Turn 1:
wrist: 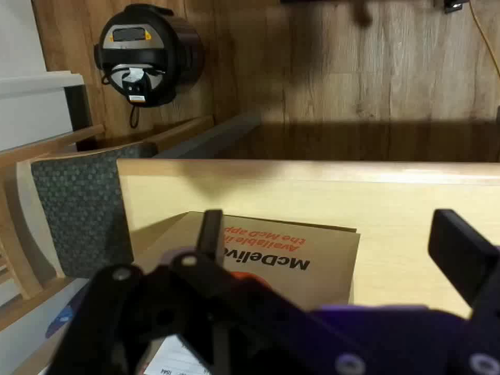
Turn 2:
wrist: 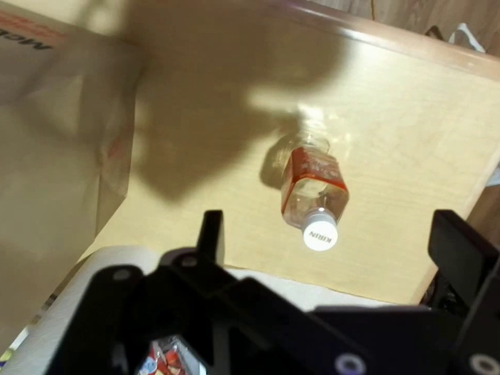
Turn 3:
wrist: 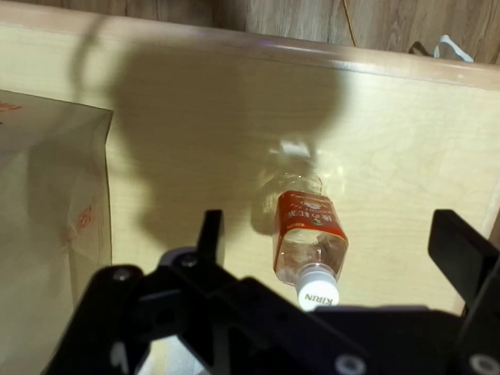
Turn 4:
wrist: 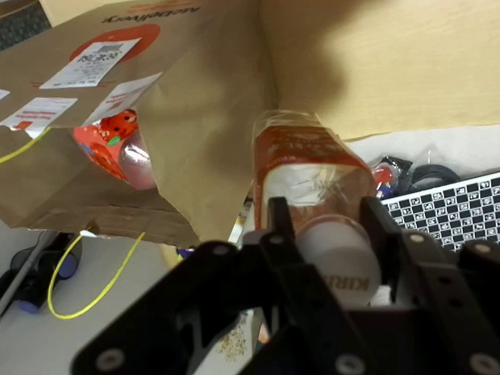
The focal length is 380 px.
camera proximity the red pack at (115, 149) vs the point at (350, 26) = the red pack at (115, 149)
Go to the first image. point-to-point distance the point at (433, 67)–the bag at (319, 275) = 986 millimetres
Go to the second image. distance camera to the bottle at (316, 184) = 371 millimetres
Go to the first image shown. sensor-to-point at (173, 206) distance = 680 millimetres
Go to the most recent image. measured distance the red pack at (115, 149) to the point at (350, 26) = 423 millimetres
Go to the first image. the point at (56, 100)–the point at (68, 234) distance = 551 millimetres
